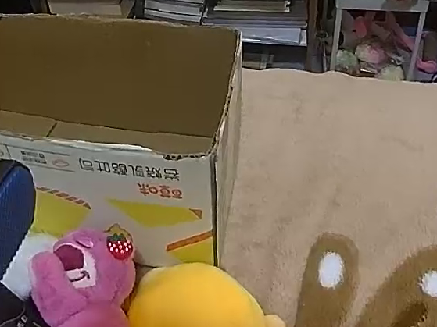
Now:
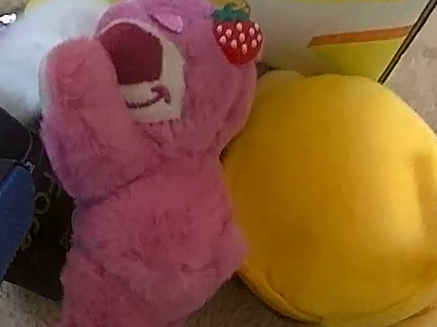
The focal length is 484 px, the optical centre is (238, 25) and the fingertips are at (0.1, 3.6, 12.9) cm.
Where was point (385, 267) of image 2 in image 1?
out of view
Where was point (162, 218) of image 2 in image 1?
out of view
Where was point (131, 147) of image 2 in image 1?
[73, 297]
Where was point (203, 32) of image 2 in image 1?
[101, 246]
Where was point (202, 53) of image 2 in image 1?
[102, 255]
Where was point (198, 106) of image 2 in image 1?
[103, 279]
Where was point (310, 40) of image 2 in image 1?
[166, 247]
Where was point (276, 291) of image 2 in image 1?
out of view
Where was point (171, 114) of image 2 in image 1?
[91, 283]
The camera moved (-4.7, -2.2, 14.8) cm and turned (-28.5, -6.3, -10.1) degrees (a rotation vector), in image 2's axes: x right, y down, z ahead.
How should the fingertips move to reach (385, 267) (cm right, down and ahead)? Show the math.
Match in image 1: out of view, so can't triangulate
Depth by eye ≈ 11.8 cm
Right of the camera ≈ 4.1 cm
Down from the camera ≈ 6.7 cm
Offset = (right, down, depth) - fingertips = (4.1, 6.7, 11.8) - (0.1, 3.6, 12.9) = (4.0, 3.1, -1.1) cm
If I closed now, would that point be between the fingertips? no
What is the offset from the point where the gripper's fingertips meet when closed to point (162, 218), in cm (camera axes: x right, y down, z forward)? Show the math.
Match in image 1: out of view, so can't triangulate
Depth by eye ≈ 10.9 cm
Right of the camera ≈ -1.8 cm
Down from the camera ≈ 4.7 cm
Offset = (right, down, depth) - fingertips = (-1.8, 4.7, 10.9) - (0.1, 3.6, 12.9) = (-1.9, 1.1, -2.0) cm
If I closed now, would that point be between the fingertips? yes
